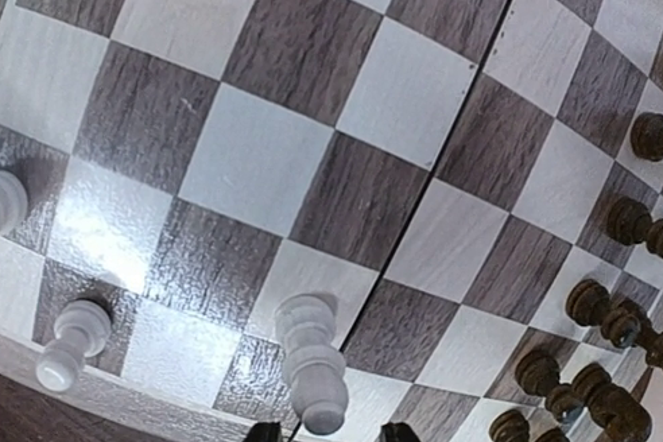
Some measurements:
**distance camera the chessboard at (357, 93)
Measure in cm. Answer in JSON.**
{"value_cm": 10.9}

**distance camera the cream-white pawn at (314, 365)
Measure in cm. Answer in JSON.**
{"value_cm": 9.8}

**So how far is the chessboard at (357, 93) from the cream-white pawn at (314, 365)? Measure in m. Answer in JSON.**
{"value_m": 0.065}

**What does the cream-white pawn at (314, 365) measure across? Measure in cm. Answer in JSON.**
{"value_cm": 1.4}

